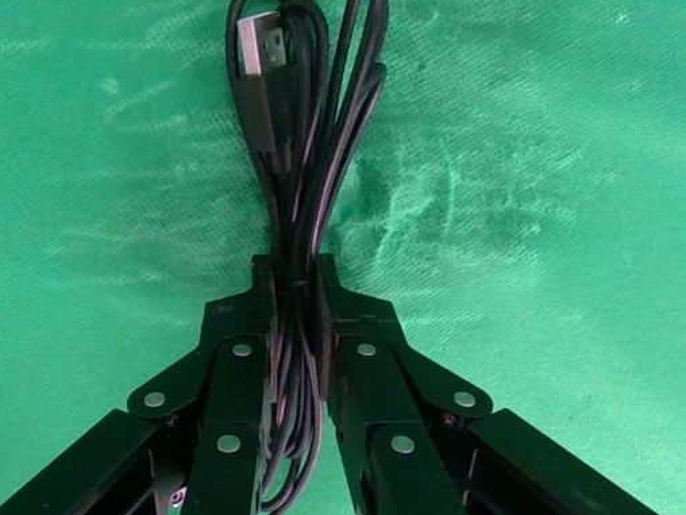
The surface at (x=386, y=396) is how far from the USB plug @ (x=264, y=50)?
8.3 cm.
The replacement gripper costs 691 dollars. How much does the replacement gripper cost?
The replacement gripper costs 691 dollars.
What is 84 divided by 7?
84 divided by 7 is 12.
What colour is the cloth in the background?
The cloth is green.
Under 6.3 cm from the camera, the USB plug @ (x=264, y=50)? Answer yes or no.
No.
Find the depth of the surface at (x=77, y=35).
13.0 cm.
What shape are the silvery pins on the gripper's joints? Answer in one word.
Round
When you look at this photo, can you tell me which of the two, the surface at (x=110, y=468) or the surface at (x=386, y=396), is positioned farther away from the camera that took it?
The surface at (x=386, y=396).
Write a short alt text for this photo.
A robot gripper holds a bundled USB cable above a piece of cloth.
